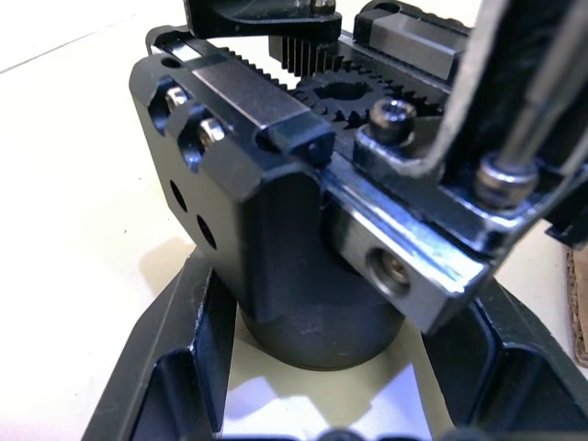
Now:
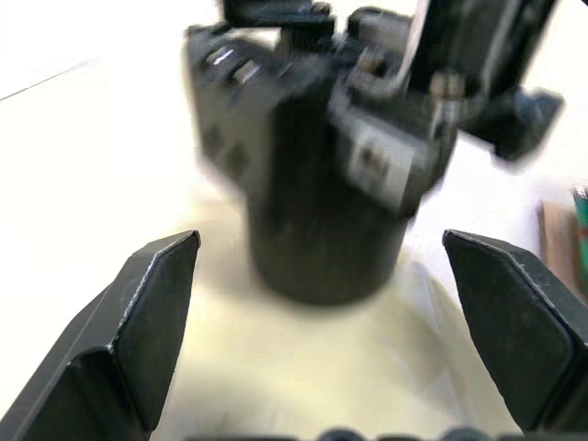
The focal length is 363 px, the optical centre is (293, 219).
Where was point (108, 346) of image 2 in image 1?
on the gripper
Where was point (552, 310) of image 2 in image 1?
on the gripper
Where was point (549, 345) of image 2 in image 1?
on the gripper
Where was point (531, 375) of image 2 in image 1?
on the gripper
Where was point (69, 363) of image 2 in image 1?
on the gripper
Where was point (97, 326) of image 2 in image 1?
on the gripper
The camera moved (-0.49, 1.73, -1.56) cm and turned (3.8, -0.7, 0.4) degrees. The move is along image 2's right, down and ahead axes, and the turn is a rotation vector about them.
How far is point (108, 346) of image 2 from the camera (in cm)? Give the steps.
Match in image 1: it moves with the camera, so can't triangulate
Depth: about 5.7 cm
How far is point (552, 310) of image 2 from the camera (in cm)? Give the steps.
Match in image 1: it moves with the camera, so can't triangulate
Depth: about 6.1 cm
